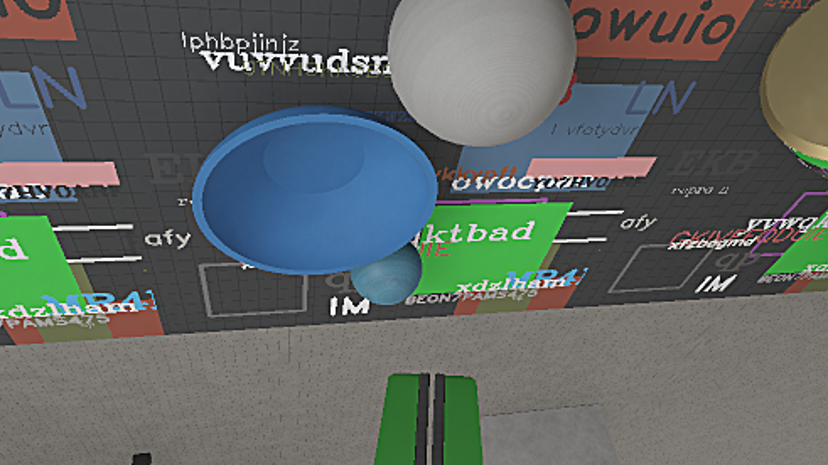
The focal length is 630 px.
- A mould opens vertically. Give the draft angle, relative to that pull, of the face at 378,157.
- Roughly 54 degrees.
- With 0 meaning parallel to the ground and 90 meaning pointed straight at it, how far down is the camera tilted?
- Roughly 37 degrees.
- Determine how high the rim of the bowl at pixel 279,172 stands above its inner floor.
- Roughly 2.9 cm.
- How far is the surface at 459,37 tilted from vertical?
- Roughly 39 degrees.
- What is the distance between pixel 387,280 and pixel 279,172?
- Roughly 7.8 cm.
